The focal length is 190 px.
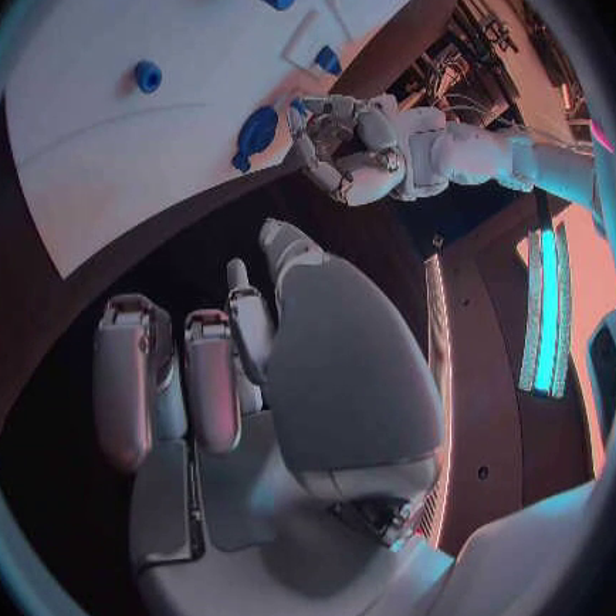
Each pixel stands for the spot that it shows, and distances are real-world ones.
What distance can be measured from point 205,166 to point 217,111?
6.2cm

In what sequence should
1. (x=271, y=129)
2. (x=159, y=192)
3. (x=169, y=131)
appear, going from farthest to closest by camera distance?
(x=271, y=129)
(x=159, y=192)
(x=169, y=131)

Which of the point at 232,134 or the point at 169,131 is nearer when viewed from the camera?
the point at 169,131

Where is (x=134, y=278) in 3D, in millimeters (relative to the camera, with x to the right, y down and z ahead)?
(-230, -28, 188)

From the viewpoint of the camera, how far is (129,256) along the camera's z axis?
17.2 cm

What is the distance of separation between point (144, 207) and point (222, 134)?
0.106m

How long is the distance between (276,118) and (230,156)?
73 millimetres

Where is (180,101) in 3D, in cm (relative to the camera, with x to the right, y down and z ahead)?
(-9.7, -12.9, 9.3)

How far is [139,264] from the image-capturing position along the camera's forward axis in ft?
0.641

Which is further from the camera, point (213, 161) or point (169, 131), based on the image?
point (213, 161)

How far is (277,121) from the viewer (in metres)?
0.205

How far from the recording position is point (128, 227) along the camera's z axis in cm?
13.3

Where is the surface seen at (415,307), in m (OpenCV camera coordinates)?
(1.199, 0.004, 1.973)

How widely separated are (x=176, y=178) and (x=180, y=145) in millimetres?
35

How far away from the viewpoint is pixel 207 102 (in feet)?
0.378

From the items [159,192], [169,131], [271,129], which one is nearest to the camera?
[169,131]

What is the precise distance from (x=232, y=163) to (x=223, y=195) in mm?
78

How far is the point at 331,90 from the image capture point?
260 millimetres

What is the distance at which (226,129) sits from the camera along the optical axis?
16.2cm

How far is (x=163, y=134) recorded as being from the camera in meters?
0.103

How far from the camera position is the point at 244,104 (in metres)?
0.152

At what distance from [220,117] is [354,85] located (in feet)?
1.115
